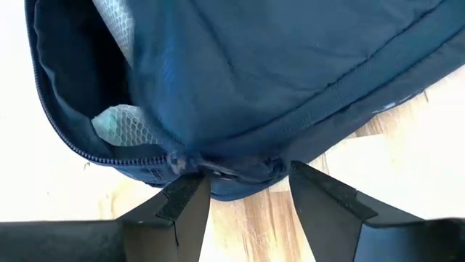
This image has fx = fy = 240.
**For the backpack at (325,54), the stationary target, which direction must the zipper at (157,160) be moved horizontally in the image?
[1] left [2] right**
2

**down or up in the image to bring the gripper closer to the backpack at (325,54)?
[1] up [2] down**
1

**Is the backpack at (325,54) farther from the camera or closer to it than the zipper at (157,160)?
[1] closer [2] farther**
2

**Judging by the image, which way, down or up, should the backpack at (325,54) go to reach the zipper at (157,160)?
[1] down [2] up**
1

